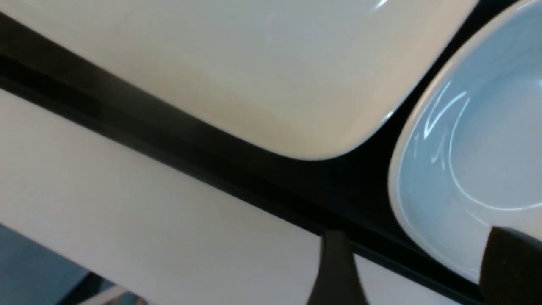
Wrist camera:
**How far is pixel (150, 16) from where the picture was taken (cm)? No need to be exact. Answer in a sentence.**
The distance from the camera to pixel (150, 16) is 18cm.

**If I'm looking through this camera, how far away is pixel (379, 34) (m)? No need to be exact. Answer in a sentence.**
The camera is separated from pixel (379, 34) by 0.17m.

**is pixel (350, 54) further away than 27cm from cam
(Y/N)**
N.

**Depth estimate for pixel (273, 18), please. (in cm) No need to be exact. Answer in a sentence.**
Pixel (273, 18) is at a depth of 17cm.

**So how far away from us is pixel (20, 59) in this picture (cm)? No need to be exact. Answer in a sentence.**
Relative to the camera, pixel (20, 59) sits at a depth of 18cm.

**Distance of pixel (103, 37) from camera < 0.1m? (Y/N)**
N.

